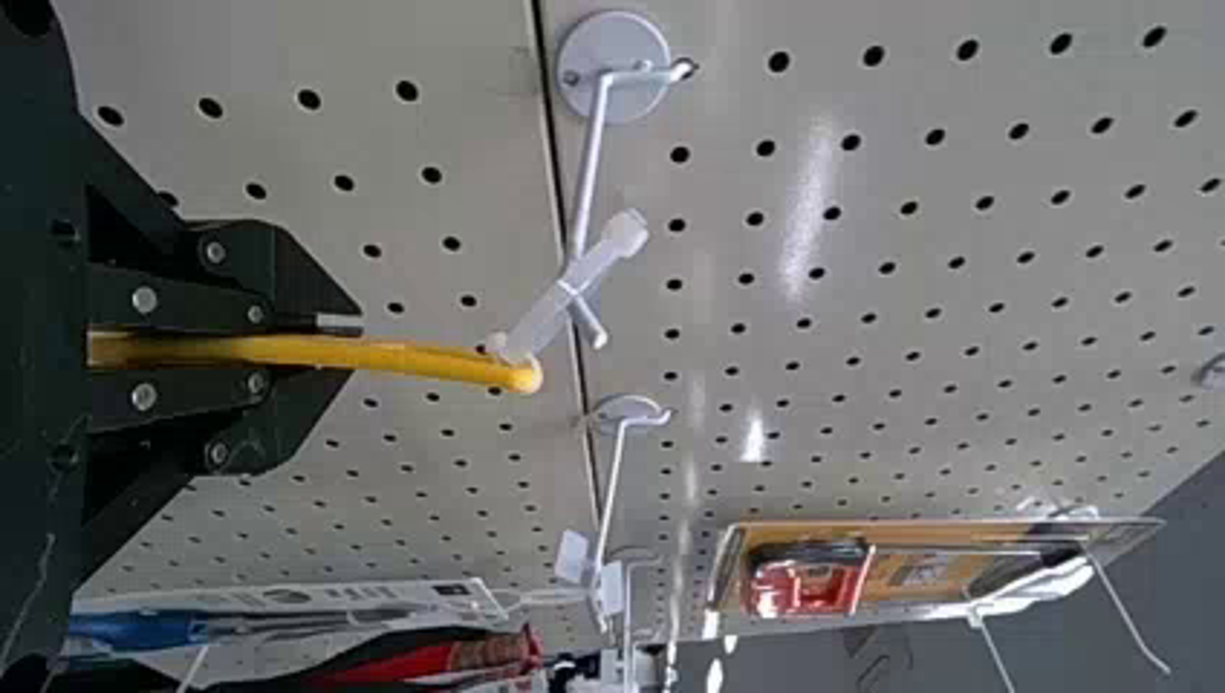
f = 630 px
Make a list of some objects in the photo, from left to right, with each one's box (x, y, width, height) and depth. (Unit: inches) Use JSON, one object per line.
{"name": "blue handled tool", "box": [69, 609, 142, 44], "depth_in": 9.6}
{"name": "white pegboard hook", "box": [491, 12, 205, 352], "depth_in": 7.1}
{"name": "white pegboard hook", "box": [592, 396, 81, 176], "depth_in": 12.1}

